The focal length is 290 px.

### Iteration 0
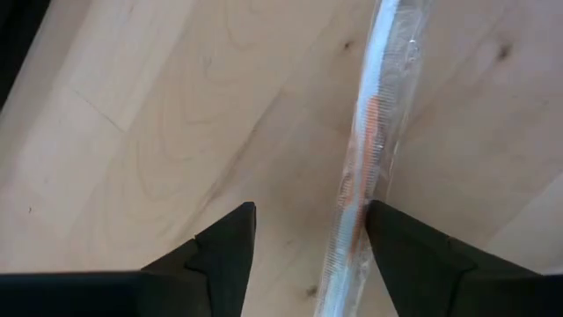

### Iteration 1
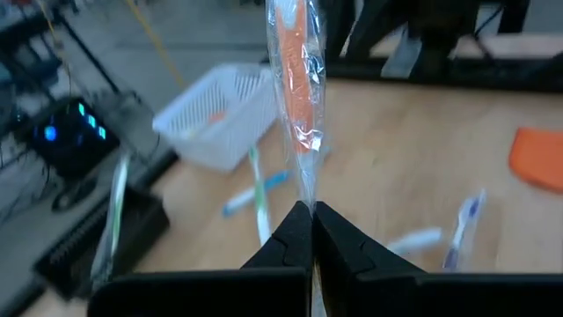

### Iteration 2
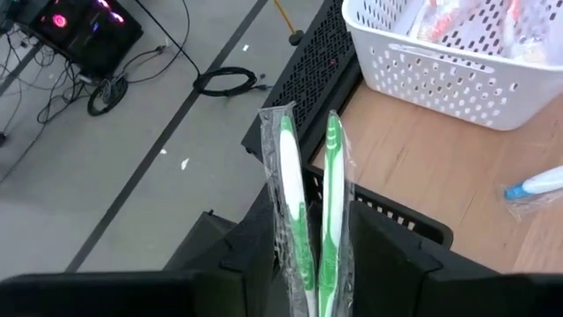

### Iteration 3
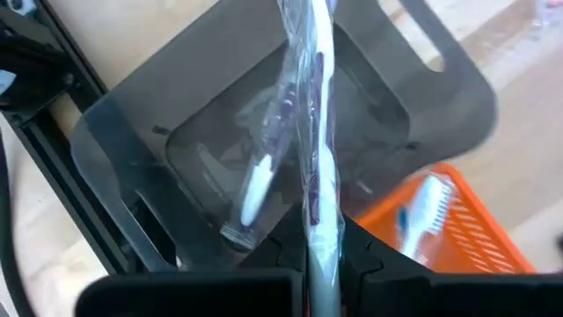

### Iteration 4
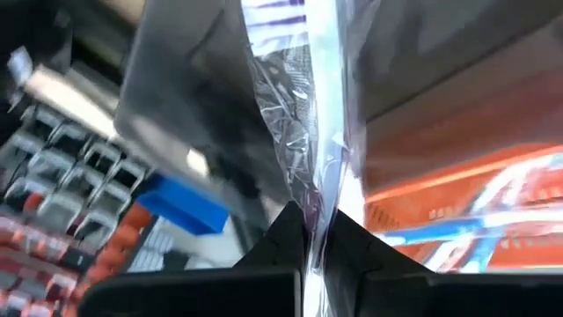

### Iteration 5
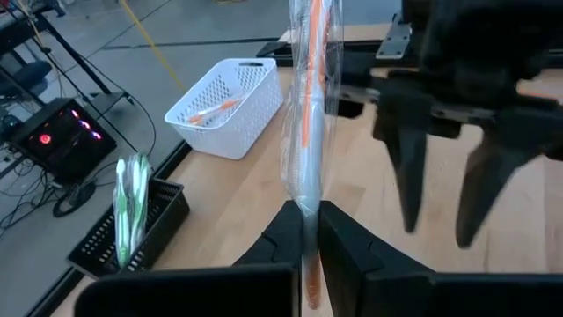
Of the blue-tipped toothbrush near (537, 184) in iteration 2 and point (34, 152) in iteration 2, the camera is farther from point (34, 152) in iteration 2.
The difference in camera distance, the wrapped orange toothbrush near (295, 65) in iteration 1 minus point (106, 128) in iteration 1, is -215 cm.
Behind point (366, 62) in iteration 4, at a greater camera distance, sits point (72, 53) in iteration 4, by 4 cm.
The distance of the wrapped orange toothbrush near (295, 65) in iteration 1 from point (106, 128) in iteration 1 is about 259 cm.
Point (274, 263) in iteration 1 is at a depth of 6 cm.
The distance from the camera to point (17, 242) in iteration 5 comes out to 185 cm.
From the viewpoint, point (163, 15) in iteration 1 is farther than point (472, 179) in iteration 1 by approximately 472 cm.
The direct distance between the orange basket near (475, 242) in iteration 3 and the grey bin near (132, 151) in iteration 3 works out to 23 cm.
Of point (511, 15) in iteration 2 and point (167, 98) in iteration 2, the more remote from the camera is point (167, 98) in iteration 2.
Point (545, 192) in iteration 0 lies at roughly 8 cm from the camera.
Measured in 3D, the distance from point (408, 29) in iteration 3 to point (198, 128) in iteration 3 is 18 cm.
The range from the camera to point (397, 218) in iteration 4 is 20 cm.
